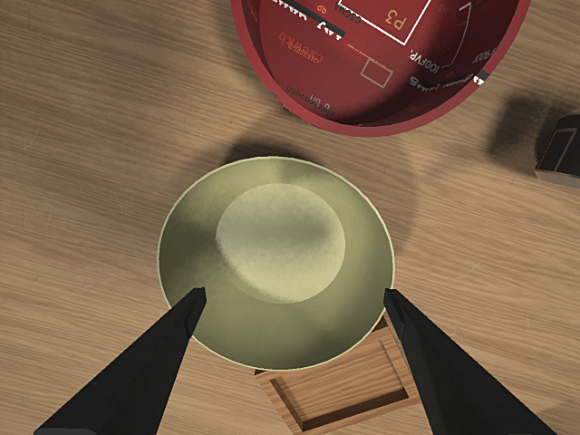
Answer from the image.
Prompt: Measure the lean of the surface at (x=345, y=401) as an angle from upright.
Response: approximately 89°

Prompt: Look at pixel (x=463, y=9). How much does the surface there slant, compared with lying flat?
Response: approximately 85°

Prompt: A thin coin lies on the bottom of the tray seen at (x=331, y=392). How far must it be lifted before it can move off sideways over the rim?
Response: approximately 0.8 cm

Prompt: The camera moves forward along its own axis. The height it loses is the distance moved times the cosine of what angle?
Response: approximately 18°

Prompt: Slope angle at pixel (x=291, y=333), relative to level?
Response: approximately 60°

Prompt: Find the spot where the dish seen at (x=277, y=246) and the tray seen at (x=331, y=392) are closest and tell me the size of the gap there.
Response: approximately 2.1 cm

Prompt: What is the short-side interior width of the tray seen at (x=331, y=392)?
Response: approximately 5.4 cm

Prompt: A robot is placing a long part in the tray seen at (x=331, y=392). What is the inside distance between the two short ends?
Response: approximately 8.3 cm

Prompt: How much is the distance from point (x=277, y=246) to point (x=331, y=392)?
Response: approximately 12.1 cm

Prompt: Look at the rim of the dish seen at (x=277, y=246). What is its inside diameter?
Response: approximately 11.9 cm

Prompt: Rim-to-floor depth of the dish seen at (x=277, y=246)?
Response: approximately 3.7 cm

